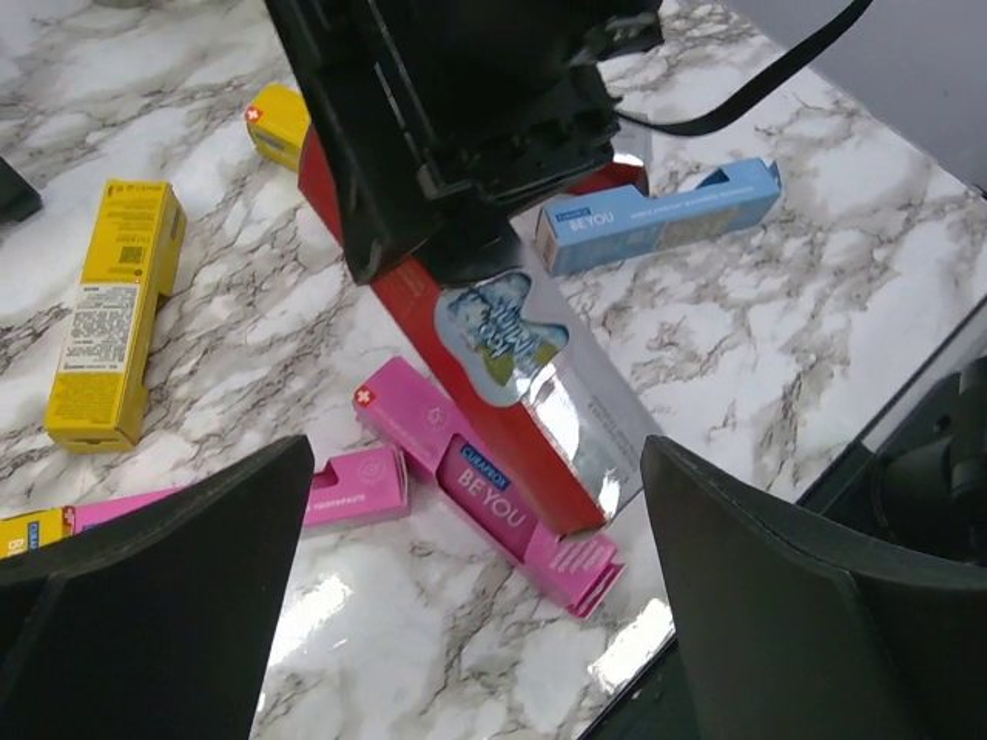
To turn away from the yellow carton at (97,401), should the wrist camera pan right or left?
Right.

Which side edge, right or left, would the yellow carton at (97,401) leave the frame through if it took the shortest horizontal path out?
Left.

